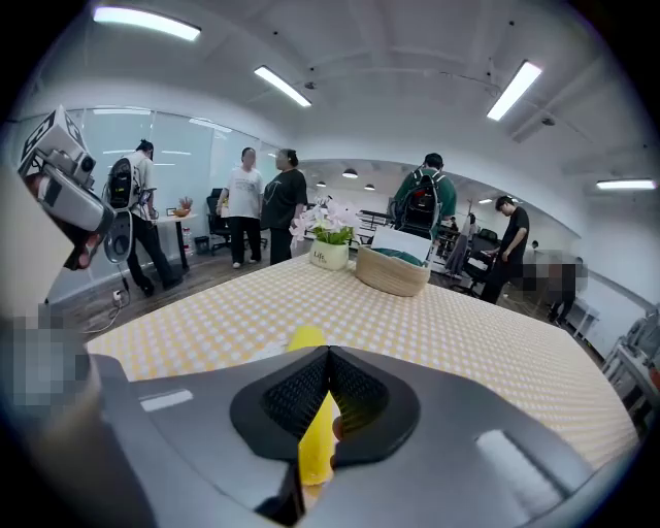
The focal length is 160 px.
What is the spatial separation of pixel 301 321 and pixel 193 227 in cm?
311.2

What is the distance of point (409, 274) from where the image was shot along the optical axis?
0.34 meters

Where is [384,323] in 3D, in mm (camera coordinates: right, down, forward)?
(98, 101, 263)

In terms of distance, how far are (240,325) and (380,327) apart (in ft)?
0.74

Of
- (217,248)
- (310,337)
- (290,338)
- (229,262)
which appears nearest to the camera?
(310,337)

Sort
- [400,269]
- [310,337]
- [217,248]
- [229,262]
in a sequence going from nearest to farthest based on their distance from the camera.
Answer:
[310,337]
[400,269]
[229,262]
[217,248]

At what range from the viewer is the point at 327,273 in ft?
1.42

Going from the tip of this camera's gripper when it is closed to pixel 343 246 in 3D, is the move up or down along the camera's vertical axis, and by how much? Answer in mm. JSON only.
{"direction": "up", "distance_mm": 114}

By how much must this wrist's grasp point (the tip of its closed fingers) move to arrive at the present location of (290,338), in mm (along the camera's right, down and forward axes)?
(-48, 47, 97)

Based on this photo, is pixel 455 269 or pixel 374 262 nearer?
pixel 374 262

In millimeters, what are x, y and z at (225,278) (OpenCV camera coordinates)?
(-1306, 147, 1737)

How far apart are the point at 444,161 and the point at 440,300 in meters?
3.58

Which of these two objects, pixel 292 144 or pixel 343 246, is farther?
pixel 292 144

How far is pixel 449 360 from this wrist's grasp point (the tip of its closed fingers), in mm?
231

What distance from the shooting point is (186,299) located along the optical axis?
226 mm

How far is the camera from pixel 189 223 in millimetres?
2072

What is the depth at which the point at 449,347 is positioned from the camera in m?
0.21

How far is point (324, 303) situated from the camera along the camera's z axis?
296 millimetres

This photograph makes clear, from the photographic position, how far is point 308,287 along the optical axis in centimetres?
34.9

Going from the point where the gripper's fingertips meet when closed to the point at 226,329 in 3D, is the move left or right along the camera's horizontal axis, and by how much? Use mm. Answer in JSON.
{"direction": "left", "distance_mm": 143}

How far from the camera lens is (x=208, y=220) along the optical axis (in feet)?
7.13

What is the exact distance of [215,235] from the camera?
2492 millimetres

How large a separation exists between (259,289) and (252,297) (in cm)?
3.3

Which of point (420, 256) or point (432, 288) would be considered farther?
point (432, 288)

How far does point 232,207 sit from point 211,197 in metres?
0.99

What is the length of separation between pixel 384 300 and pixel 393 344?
13.3 centimetres

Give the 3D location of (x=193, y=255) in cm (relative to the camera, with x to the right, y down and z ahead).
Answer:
(-238.6, -21.1, 221.2)
